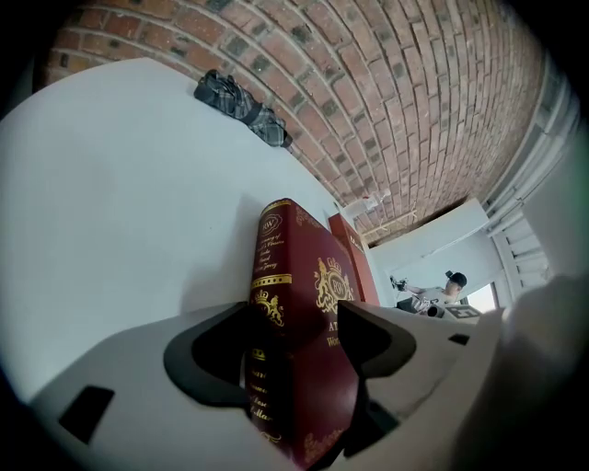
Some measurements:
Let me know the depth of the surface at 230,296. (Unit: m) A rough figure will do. About 0.10 m.
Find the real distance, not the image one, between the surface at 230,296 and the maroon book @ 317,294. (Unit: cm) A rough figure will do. About 7 cm.
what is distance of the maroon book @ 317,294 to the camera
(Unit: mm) About 107 mm.
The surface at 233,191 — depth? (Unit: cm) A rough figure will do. About 15 cm.
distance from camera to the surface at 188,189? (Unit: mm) About 103 mm.
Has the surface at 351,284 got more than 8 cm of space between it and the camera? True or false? True.
